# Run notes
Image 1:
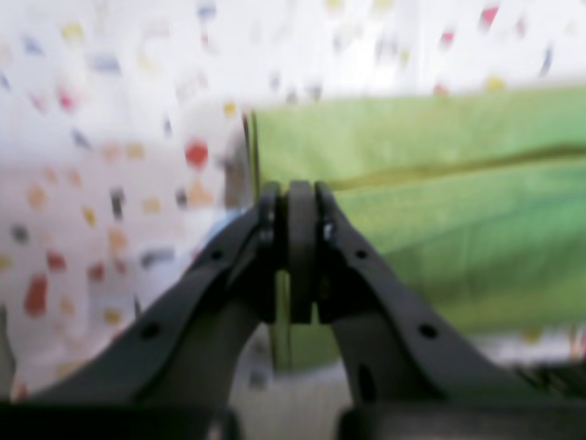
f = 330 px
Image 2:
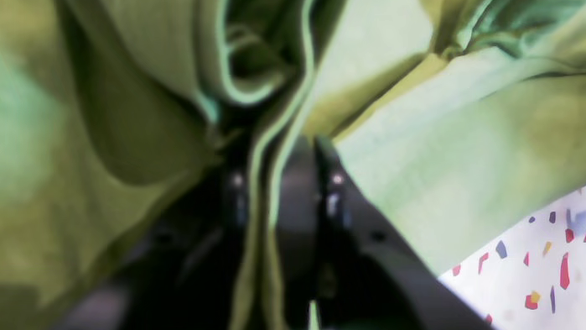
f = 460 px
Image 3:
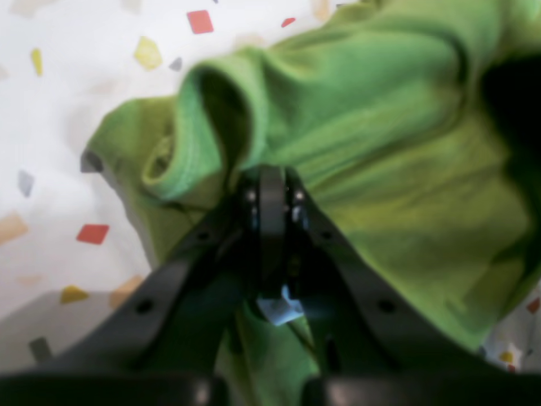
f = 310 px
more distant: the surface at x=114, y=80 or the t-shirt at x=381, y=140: t-shirt at x=381, y=140
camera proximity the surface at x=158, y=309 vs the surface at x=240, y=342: surface at x=158, y=309
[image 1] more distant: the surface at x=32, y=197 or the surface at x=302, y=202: surface at x=32, y=197
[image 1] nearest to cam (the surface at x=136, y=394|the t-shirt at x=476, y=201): surface at x=136, y=394
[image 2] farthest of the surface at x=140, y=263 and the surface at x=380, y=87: surface at x=380, y=87
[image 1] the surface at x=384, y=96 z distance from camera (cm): 16
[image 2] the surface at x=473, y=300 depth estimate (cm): 23
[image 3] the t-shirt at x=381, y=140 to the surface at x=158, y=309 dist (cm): 12
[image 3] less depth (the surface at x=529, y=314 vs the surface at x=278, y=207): surface at x=278, y=207
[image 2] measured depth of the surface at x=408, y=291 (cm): 7
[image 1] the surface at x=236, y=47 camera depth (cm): 17
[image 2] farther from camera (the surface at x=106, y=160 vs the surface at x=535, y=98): surface at x=535, y=98
